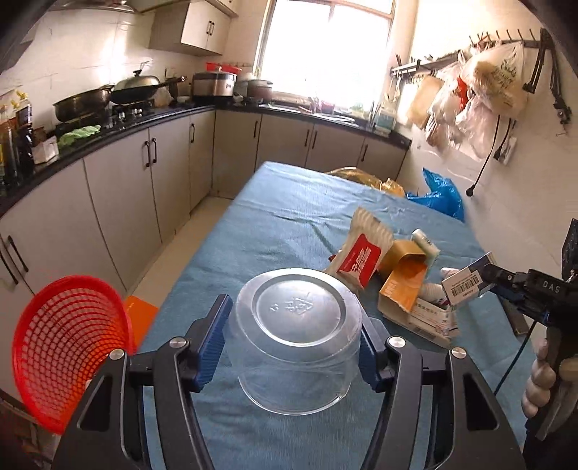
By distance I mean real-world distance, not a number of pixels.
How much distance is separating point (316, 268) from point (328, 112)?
1.848 m

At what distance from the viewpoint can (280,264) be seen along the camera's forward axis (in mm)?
299

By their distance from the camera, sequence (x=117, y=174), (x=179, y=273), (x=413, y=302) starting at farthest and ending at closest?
1. (x=179, y=273)
2. (x=117, y=174)
3. (x=413, y=302)

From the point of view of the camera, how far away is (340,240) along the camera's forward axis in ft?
1.218

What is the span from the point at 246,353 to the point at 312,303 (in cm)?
4.1

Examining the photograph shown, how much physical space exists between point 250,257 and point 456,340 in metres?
0.331

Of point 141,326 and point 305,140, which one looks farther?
point 305,140

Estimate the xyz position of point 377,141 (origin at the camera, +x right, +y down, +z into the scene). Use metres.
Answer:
(0.645, -0.705, 1.391)

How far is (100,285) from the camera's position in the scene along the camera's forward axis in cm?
19.9

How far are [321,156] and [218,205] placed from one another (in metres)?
0.878

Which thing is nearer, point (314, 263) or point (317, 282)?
point (317, 282)

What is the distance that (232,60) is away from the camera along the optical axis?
5.020 feet

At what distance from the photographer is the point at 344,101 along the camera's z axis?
1.725 m

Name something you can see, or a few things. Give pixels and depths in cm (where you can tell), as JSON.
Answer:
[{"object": "blue-clothed counter", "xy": [275, 217], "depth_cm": 38.9}, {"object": "upturned clear plastic bowl", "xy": [298, 336]}, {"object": "red basket", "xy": [69, 347]}]

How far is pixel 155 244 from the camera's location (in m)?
1.115

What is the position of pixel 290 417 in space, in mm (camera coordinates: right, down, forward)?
(2, 153, 148)

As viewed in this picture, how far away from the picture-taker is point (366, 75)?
1537mm

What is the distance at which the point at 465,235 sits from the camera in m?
0.530
